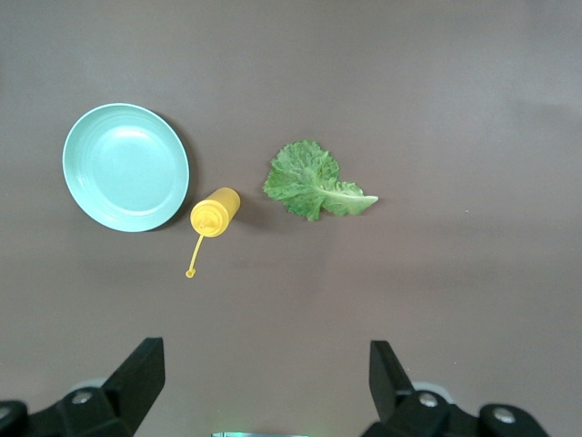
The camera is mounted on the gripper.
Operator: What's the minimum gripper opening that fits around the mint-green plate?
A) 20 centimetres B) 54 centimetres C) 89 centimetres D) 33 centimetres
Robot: A
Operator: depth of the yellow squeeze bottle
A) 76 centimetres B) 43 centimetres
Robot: B
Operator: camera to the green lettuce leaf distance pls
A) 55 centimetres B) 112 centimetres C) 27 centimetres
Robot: A
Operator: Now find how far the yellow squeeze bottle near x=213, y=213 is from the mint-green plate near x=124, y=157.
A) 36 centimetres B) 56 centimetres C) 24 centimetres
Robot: C
